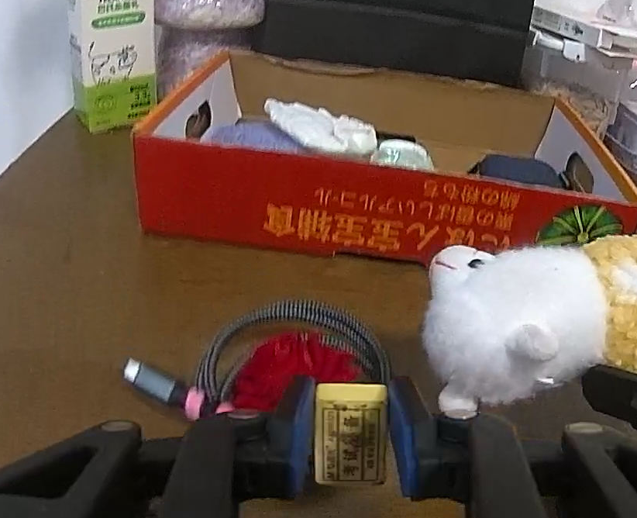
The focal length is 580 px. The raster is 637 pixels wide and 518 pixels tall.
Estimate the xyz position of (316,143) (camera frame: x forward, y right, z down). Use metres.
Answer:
(0.381, -0.002, -0.077)

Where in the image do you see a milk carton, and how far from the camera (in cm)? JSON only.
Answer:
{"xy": [113, 9], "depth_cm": 45.7}

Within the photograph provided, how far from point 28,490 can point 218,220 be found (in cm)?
28.7

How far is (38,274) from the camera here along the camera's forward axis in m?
0.325

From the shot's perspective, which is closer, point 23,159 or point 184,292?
point 184,292

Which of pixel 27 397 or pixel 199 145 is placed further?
pixel 199 145

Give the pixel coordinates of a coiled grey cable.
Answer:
(297, 312)

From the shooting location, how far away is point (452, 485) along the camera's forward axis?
9.7cm

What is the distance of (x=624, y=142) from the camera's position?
55.7 centimetres

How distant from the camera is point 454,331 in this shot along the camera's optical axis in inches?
7.27

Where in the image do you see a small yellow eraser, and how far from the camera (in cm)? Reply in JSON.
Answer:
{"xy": [351, 432], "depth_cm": 13.7}

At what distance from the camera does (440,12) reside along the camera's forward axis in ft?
1.630

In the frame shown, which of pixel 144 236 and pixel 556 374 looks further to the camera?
pixel 144 236

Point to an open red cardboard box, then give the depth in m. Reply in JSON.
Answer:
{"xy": [357, 207], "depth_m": 0.340}

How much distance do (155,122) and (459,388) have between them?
26.4cm

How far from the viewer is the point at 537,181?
42.8cm

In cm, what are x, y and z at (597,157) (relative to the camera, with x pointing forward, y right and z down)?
(39.7, 21.0, -7.7)

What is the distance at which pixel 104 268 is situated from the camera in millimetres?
336

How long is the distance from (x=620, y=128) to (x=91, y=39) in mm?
546

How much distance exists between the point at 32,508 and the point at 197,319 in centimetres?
24.4

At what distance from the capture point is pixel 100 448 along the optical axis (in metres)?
0.087
